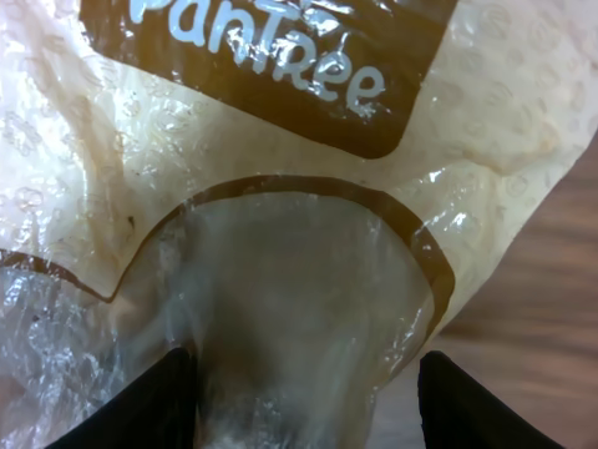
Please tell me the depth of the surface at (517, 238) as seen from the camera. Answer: About 10.3 cm from the camera.
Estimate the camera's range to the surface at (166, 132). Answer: Looks like 10.6 cm.
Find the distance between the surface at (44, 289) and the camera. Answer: Depth: 11.0 cm.
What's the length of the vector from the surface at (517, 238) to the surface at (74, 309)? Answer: Somewhere around 11.8 cm.
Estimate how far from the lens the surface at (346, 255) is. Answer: About 9.8 cm from the camera.
